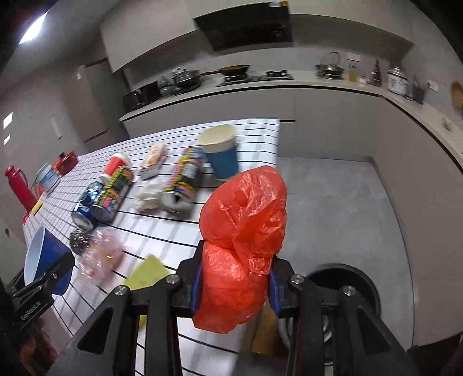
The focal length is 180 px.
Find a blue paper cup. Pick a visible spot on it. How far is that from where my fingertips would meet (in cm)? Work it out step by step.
Where the fingertips would meet: at (234, 248), depth ≈ 12.9 cm
Blue paper cup: at (217, 141), depth ≈ 24.9 cm
Ahead = object depth - fingertip depth = 24.9 - 12.9 = 12.0 cm
Right of the fingertips ≈ -2.4 cm
Down from the fingertips ≈ -12.1 cm
Total distance = √(ahead² + right² + down²) = √(12.0² + (-2.4)² + (-12.1)²) = 17.2 cm
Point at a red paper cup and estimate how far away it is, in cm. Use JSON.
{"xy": [119, 159], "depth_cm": 38.7}
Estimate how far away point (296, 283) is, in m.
0.072
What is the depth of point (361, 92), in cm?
105.0
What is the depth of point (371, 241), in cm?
95.9
